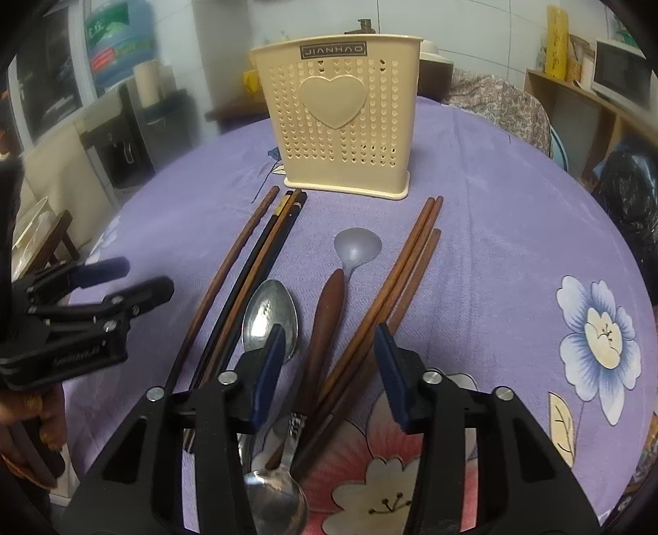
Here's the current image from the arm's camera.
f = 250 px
| estimated 3D distance, the brown chopsticks at (x=394, y=280) to the spot at (x=318, y=189) | 14 centimetres. |
| nearer the camera, the brown chopsticks at (x=394, y=280) or the spot at (x=473, y=354) | The spot at (x=473, y=354). |
| the wooden-handled spoon at (x=325, y=312) or the spot at (x=267, y=402) nearer camera | The spot at (x=267, y=402). |
| the spot at (x=318, y=189) depth from viewpoint | 26 centimetres. |
| depth order the spot at (x=402, y=81) vs the spot at (x=440, y=118) - farther | The spot at (x=440, y=118). |
| depth reading for the spot at (x=194, y=184) | 30 centimetres. |
| the spot at (x=343, y=84) depth from viewpoint | 16 centimetres. |
